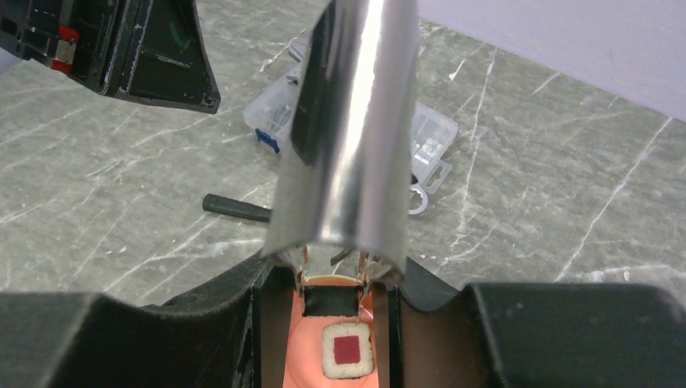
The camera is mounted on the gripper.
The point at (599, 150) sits 43 centimetres from the camera.
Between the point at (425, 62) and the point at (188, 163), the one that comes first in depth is the point at (188, 163).
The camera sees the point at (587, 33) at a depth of 44 centimetres.
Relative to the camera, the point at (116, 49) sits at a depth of 15 centimetres.
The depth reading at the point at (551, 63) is 49 centimetres.
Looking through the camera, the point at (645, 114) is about 46 centimetres away.
